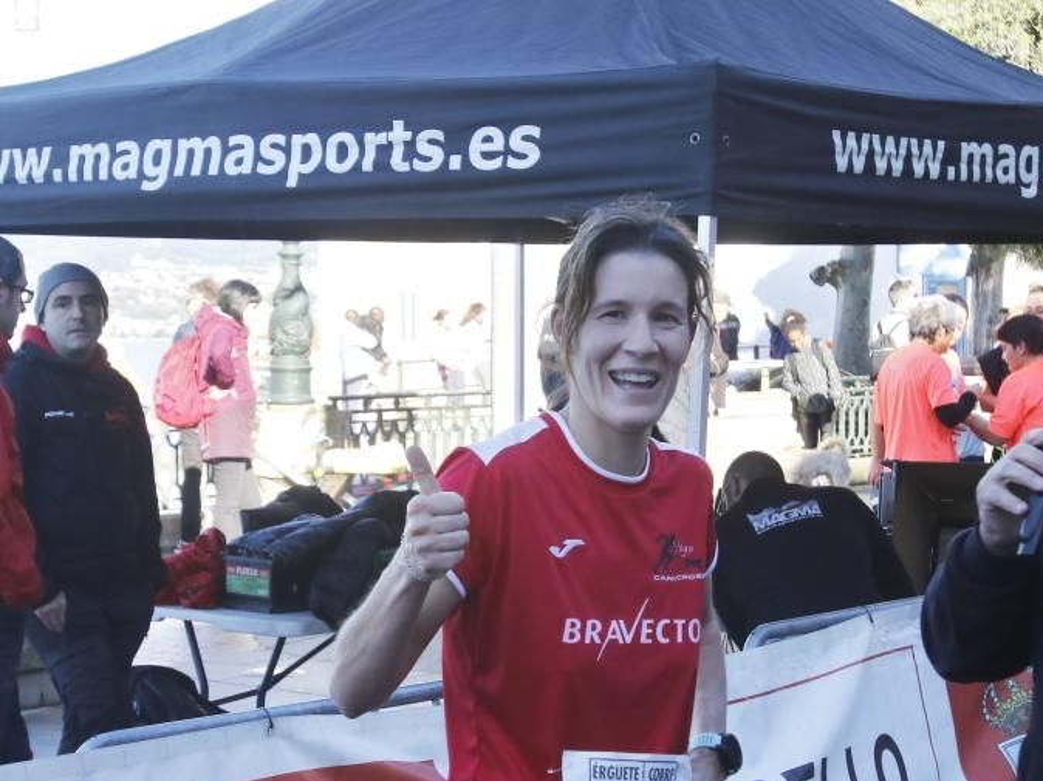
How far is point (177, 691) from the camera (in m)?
5.922
